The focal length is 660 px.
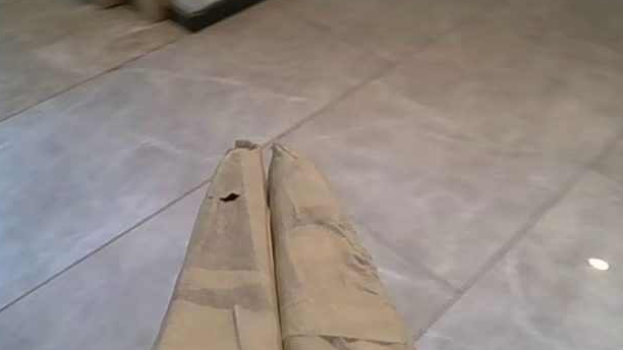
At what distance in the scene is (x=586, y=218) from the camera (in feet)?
3.74

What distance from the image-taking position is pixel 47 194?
1021mm

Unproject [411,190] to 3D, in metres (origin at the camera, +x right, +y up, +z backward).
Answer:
(0.160, -0.027, -1.139)

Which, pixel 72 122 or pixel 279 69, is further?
pixel 279 69

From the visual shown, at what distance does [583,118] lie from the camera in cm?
135.0

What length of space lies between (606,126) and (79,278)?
998mm

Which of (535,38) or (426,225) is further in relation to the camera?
(535,38)

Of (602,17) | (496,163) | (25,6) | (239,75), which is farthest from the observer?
(602,17)

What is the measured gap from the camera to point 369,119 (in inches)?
50.06

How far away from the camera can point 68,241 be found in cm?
95.4

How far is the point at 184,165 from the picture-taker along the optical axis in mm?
1118

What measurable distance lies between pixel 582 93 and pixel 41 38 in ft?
3.67

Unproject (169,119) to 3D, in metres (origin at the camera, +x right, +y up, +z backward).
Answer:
(-0.265, 0.103, -1.204)

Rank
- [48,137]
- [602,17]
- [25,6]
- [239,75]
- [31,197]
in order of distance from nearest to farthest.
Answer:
[31,197] < [48,137] < [239,75] < [25,6] < [602,17]

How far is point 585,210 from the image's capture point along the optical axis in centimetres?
115.5

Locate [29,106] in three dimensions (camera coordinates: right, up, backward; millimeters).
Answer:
(-534, 131, -1186)

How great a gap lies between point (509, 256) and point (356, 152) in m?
0.31

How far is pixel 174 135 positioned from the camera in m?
1.17

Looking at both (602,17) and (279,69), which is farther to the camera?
(602,17)

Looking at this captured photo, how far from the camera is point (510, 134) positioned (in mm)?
1286

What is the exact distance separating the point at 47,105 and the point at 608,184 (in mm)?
1002

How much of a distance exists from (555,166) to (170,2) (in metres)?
0.84

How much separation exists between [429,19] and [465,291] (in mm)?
787
